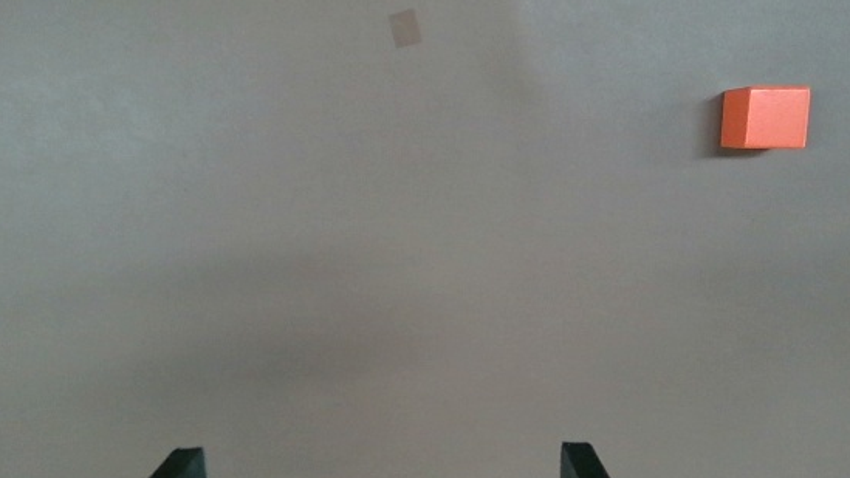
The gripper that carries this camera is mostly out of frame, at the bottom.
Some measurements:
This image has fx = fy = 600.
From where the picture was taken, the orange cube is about 19 inches away.
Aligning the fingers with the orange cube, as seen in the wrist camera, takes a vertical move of 5 inches up.
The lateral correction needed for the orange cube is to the right.
